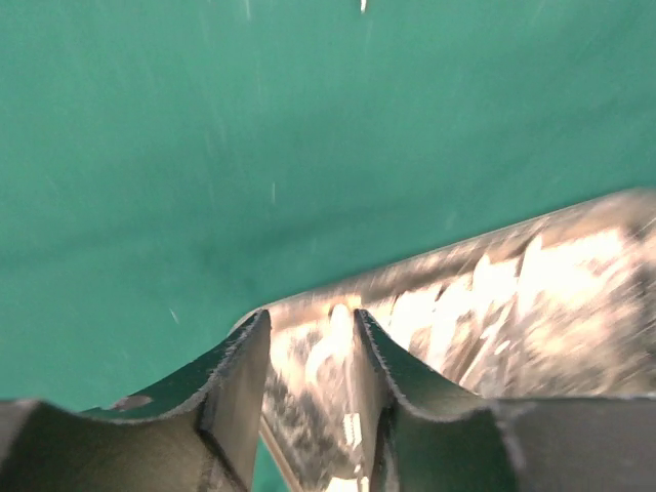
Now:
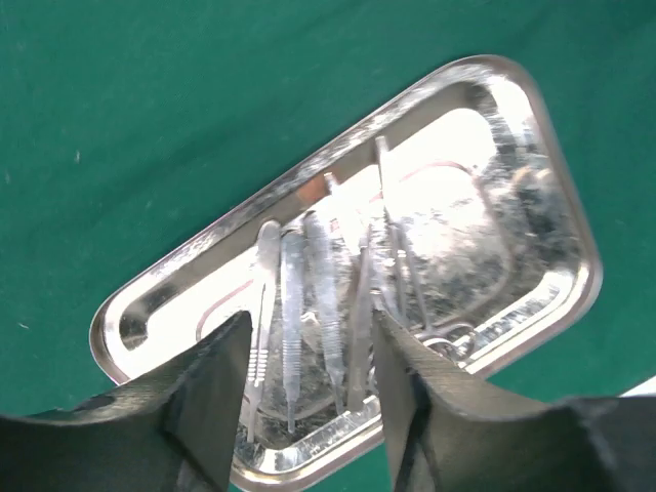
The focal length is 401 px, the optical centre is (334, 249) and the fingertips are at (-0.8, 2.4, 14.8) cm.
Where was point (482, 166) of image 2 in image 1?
[618, 284]
